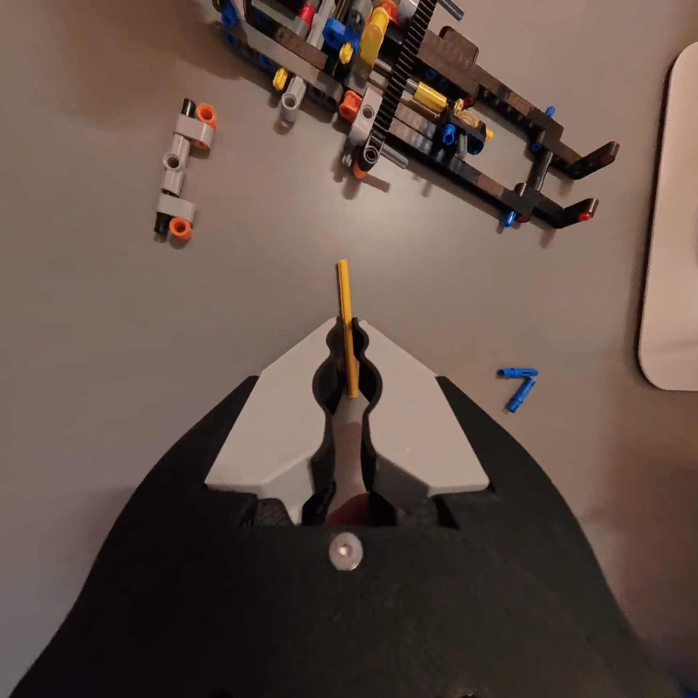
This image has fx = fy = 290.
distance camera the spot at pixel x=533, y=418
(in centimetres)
18.4
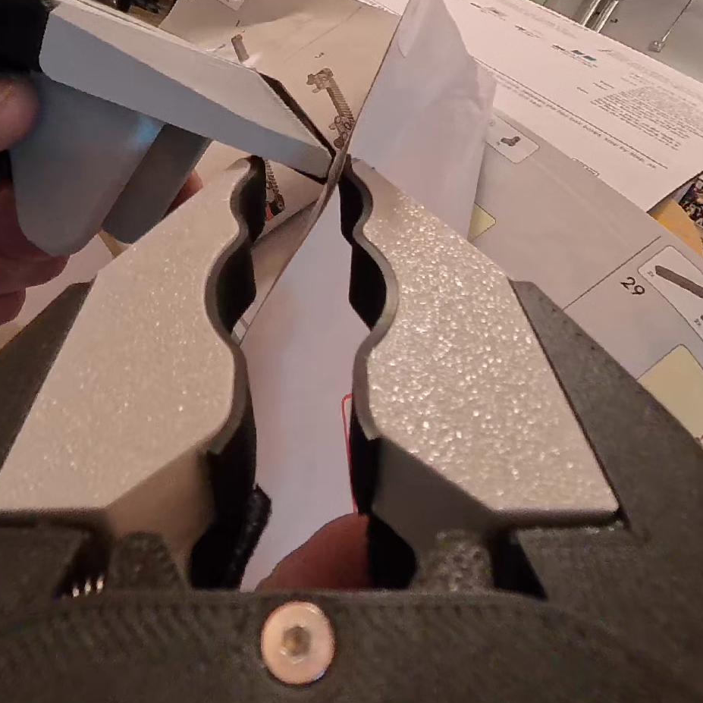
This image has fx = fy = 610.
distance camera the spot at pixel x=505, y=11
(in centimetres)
44.4
